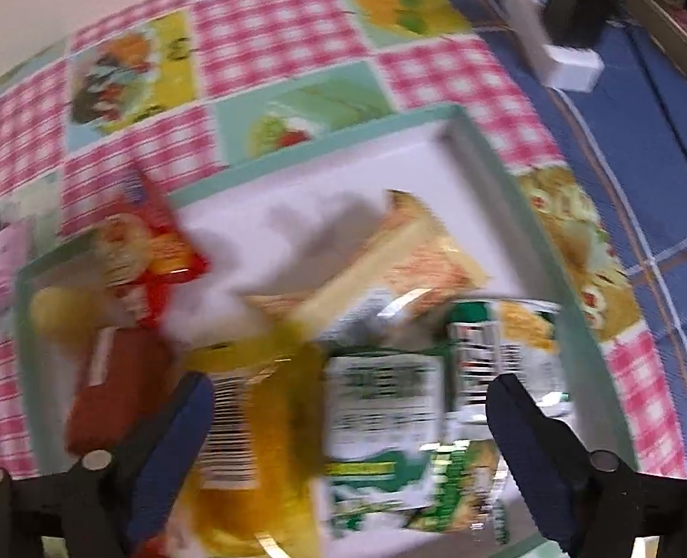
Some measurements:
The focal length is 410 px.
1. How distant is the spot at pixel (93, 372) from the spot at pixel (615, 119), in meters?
0.377
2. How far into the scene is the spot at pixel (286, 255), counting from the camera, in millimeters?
221
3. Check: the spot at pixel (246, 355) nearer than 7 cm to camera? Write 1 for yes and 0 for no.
0
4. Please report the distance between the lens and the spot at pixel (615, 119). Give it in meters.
0.248
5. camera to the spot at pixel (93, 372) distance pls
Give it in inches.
6.5
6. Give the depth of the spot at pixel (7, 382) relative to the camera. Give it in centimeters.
20.3
